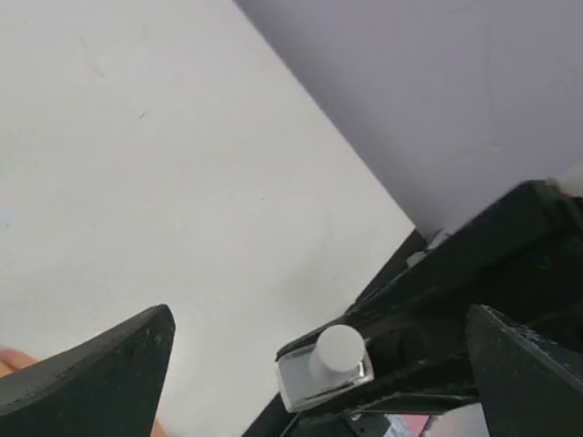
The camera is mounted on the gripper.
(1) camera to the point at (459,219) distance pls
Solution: 81.4 cm.
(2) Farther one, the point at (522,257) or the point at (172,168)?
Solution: The point at (172,168).
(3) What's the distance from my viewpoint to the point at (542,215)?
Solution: 17.5 cm.
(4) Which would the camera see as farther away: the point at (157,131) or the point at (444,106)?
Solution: The point at (444,106).
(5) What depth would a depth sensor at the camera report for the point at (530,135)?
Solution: 68.8 cm.
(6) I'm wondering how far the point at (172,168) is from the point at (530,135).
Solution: 48.4 cm.
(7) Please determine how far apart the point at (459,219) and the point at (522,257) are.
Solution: 65.5 cm.
